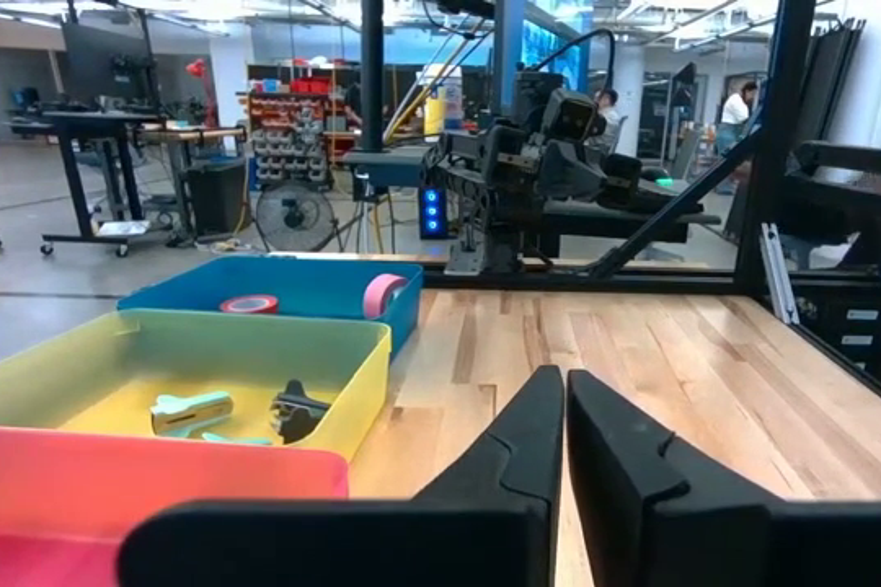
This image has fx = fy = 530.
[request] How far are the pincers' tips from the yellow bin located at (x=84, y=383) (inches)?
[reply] 15.8 inches
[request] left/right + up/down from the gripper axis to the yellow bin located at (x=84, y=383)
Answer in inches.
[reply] 12.2 inches to the left / 4.9 inches down
